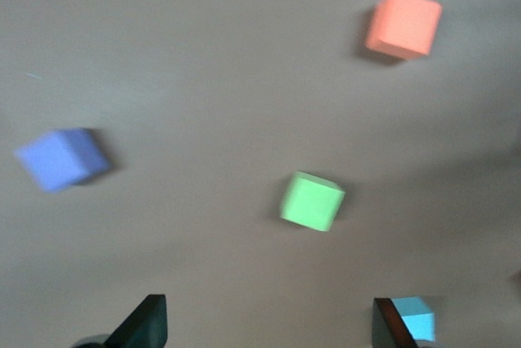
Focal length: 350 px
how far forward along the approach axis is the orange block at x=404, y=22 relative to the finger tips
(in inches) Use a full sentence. The orange block at x=404, y=22 lies ahead of the gripper tips, along the gripper axis, by 11 in.
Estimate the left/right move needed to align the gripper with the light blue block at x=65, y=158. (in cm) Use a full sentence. To be in line with the light blue block at x=65, y=158, the fingertips should slide 28 cm to the left.
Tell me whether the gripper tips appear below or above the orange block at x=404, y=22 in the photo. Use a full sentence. The gripper tips appear below the orange block at x=404, y=22 in the photo.
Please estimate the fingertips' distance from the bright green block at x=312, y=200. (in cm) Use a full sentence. The gap from the gripper tips to the bright green block at x=312, y=200 is around 30 cm.
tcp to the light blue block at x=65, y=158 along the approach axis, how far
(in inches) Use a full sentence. In the pointing direction, the distance still to close between the jaws and the light blue block at x=65, y=158 is 11 in.
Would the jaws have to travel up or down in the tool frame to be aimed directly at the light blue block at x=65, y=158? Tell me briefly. Shift up.
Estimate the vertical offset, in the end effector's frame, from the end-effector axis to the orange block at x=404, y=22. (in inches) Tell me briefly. It's 9 in up.
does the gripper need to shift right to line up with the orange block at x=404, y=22 Yes
